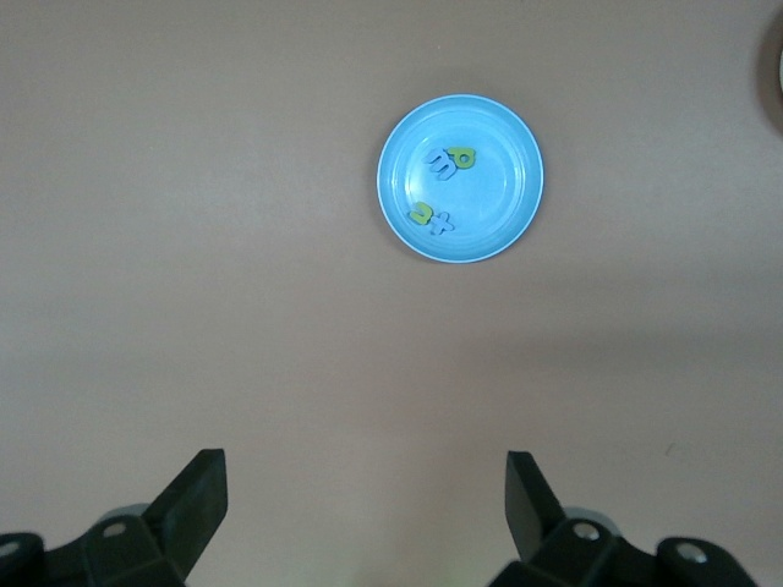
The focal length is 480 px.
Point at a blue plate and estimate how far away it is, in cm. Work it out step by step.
Position in the image: (477, 192)
Edges: (460, 94), (460, 262)
Span in pixels = 262 - 94 = 168 px
Real span: about 19.9 cm
Depth = focal length * real span / span in pixels = 480 * 19.9 / 168 = 56.9 cm
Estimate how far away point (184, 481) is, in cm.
12.7
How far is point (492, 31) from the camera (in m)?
0.57
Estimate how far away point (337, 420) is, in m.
0.65
